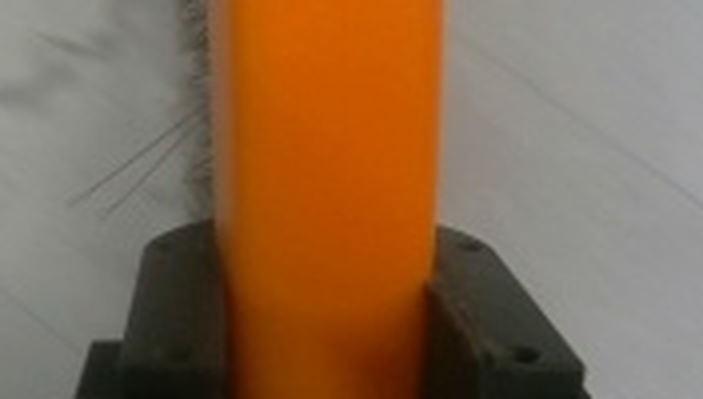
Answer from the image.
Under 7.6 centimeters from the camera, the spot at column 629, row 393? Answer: no
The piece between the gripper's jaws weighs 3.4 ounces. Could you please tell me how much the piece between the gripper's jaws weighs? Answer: 3.4 ounces
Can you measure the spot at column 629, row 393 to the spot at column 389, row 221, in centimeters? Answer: about 9.5 centimeters
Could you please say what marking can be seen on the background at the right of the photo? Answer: A thin, faint diagonal line runs across it.
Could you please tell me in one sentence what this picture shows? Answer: It shows a close-up of a smooth orange object, with grey bristles showing behind its left side, between the dark jaws of a gripper.
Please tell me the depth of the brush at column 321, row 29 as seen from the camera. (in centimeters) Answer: about 8.5 centimeters
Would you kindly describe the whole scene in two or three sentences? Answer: A bright orange, bar-shaped piece runs down the middle of the view between two dark gripper jaws at the bottom. Greyish bristles show along its left side, with a couple of long strands sticking out. The background is a pale, whitish surface with faint lines and a soft shadow at the upper left.
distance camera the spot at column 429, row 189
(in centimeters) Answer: about 9.1 centimeters
